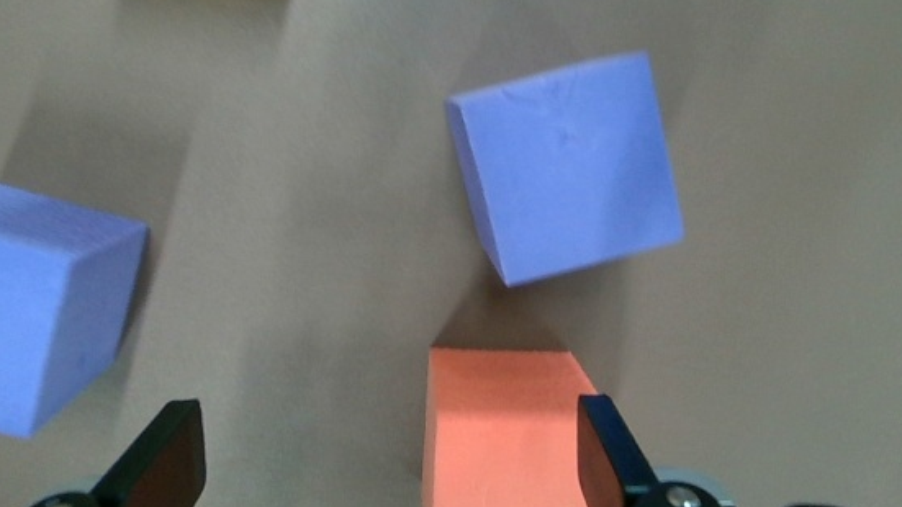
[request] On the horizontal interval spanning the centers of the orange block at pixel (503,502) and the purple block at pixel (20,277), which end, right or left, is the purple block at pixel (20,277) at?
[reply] left
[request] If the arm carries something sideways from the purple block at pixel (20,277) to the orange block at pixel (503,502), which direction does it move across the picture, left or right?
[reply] right
